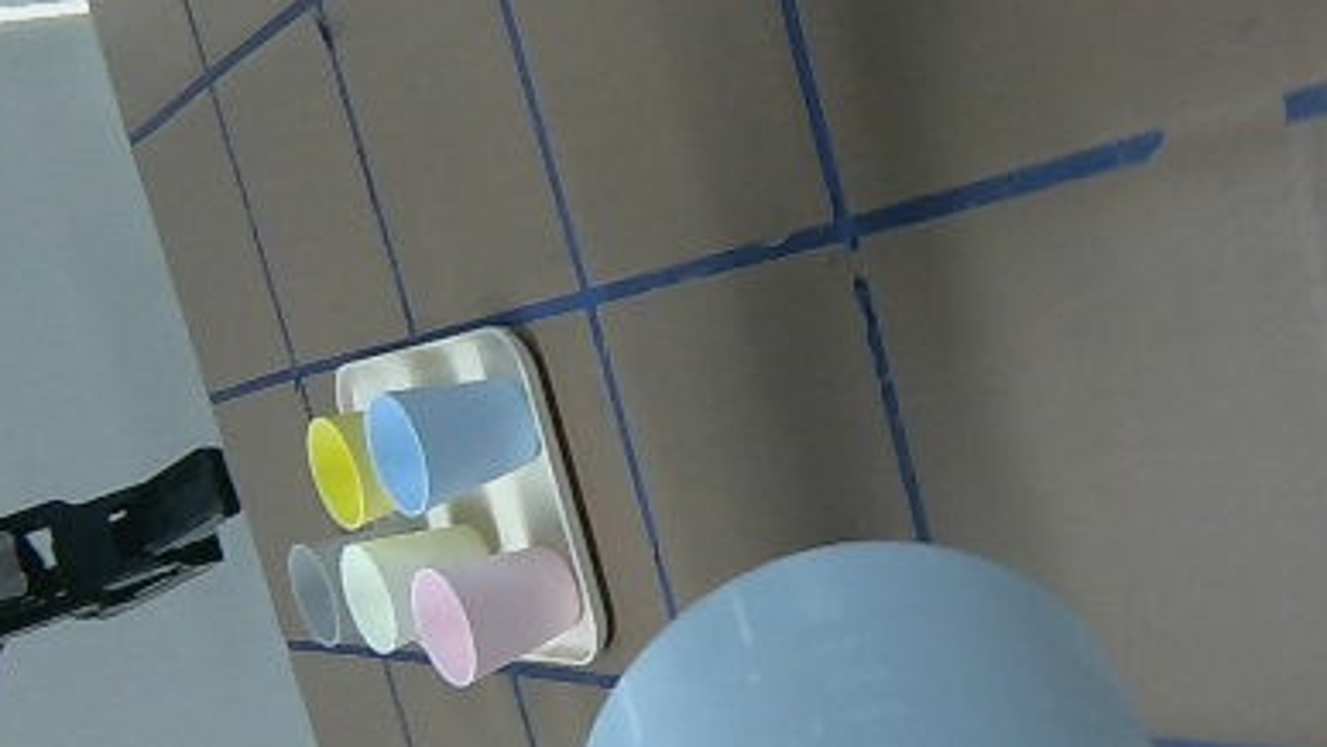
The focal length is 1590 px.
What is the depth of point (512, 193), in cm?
92.3
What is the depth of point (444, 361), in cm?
104.6
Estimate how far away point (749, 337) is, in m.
0.79
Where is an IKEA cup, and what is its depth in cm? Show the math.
Pixel: (444, 440)
Opposite edges: (376, 460), (535, 420)
Apparent size = sqrt((535 - 376)^2 + (460 - 420)^2) = 164 px
True size: about 9.6 cm
Distance from the camera = focal length * true size / apparent size = 1590 * 9.6 / 164 = 93.1 cm
